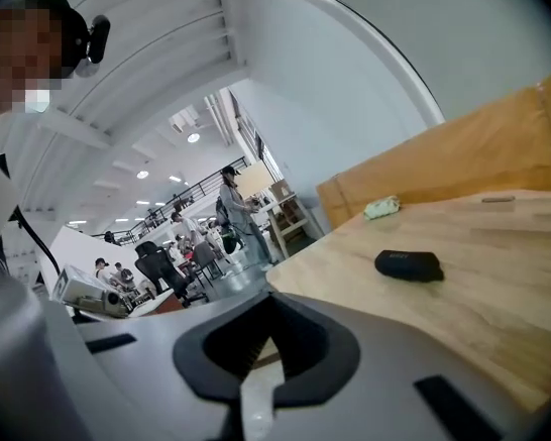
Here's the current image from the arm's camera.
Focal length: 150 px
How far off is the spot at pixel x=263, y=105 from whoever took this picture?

The spot at pixel x=263, y=105 lies at roughly 162.6 cm from the camera.

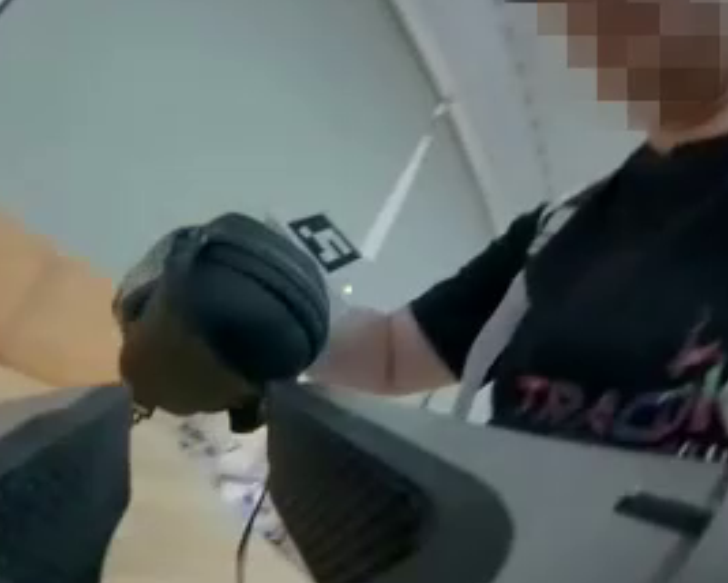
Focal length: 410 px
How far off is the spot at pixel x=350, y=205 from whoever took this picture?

The spot at pixel x=350, y=205 lies at roughly 173.0 cm from the camera.

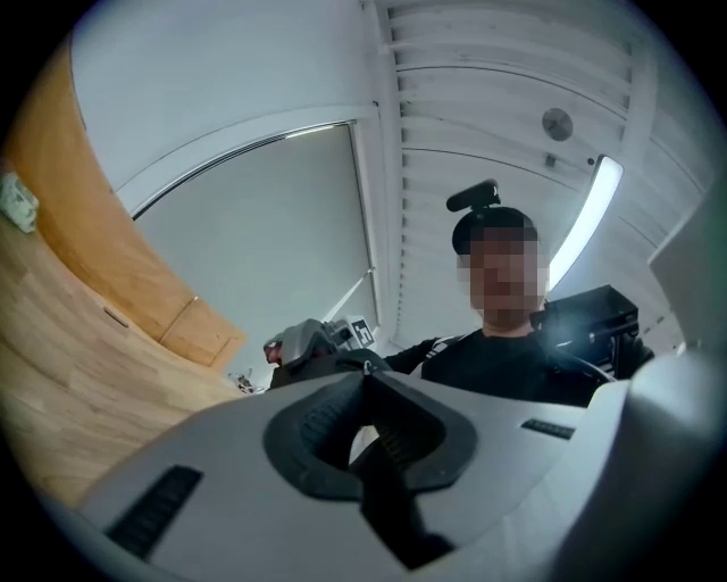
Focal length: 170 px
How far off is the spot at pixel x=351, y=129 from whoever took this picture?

The spot at pixel x=351, y=129 lies at roughly 112.0 cm from the camera.

